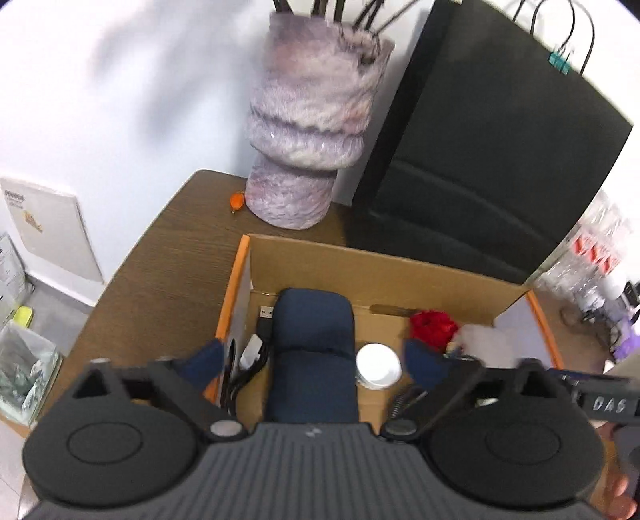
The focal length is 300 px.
Query: Report the depth value at the box at (400,272). Measure in inches.
Result: 10.7
Query: What's the front-to-back distance from pixel (349,249) to pixel (187,57), relative to the camera in inches?
Result: 2.4
Query: Any idea how far pixel (187,57) is from the box at (400,272) in inches?
Result: 15.6
Query: Need depth of pixel (259,367) from the camera. Measure in inches.
Result: 8.8
Query: Pixel (467,81) — depth in inches?
Result: 8.4
Query: Along the viewing direction, how far away is pixel (563,251) in inches?
Result: 15.1
Query: Which of these two is further from the camera: pixel (131,163), pixel (86,205)?
Result: pixel (86,205)
